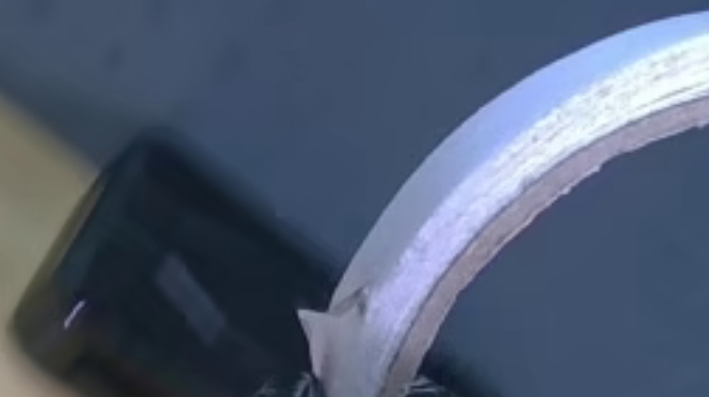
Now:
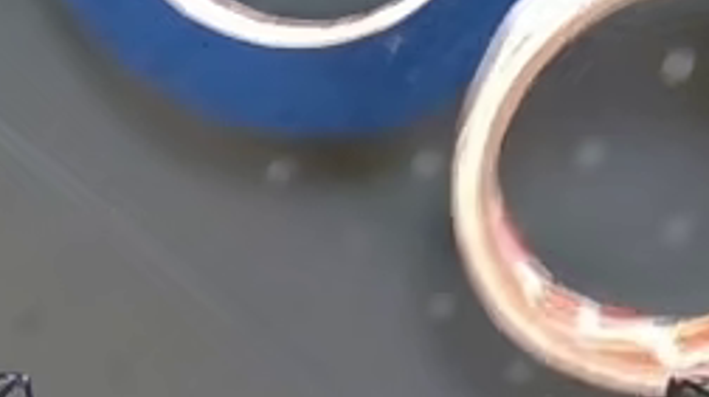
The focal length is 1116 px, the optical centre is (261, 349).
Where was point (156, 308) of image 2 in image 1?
out of view
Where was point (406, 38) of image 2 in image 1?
out of view
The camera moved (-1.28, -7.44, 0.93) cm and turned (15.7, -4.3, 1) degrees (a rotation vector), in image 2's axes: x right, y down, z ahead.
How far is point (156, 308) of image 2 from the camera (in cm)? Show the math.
Match in image 1: out of view, so can't triangulate
Estimated depth ≈ 27.9 cm
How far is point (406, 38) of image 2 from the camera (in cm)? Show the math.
Match in image 1: out of view, so can't triangulate
Estimated depth ≈ 22.3 cm
